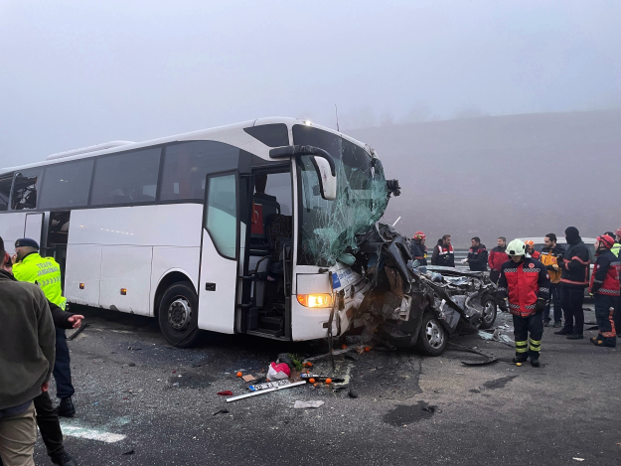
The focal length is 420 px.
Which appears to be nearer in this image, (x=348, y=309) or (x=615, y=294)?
(x=348, y=309)

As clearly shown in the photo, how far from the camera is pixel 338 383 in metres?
5.05

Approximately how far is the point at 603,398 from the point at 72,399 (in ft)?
18.9

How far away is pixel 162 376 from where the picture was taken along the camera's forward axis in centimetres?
537

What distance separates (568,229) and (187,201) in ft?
22.5

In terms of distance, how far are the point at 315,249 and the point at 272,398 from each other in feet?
6.09

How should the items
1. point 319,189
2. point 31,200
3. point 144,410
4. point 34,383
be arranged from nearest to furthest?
point 34,383, point 144,410, point 319,189, point 31,200

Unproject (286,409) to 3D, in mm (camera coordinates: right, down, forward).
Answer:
(-242, 1792, 4277)

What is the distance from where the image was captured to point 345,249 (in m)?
5.76

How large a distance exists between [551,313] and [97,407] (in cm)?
1046

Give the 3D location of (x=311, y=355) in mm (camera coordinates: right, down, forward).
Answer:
(14, 1760, 6080)

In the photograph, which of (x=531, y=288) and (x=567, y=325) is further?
(x=567, y=325)

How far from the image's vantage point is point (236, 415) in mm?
4143

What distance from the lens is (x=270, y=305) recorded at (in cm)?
590

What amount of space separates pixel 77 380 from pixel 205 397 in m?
1.78

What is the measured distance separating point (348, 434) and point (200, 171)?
14.3 ft

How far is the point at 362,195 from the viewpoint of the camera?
246 inches

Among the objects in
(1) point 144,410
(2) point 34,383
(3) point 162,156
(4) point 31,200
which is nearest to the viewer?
(2) point 34,383

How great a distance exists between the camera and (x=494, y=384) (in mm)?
5110

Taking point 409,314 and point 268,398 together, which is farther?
point 409,314

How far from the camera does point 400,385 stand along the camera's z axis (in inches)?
197

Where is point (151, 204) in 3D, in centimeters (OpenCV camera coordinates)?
(-263, -48, 700)

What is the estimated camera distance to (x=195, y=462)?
127 inches
